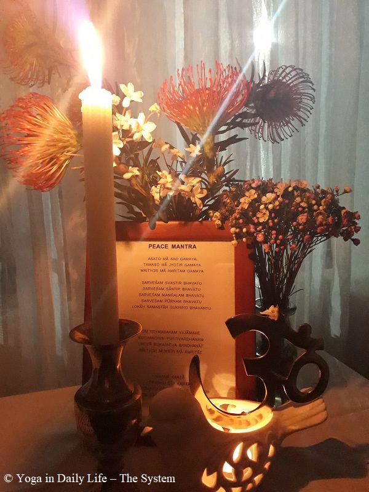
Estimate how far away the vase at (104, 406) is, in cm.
32.4
